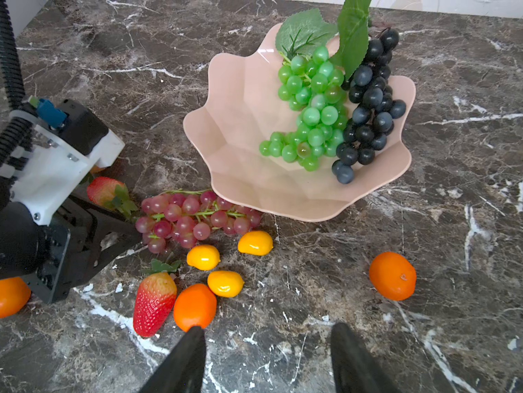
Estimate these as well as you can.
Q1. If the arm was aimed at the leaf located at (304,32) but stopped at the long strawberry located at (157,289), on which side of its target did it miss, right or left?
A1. Left

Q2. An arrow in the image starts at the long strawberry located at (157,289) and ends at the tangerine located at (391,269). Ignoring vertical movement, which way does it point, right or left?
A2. Right

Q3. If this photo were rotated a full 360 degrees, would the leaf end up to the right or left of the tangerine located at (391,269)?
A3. Left

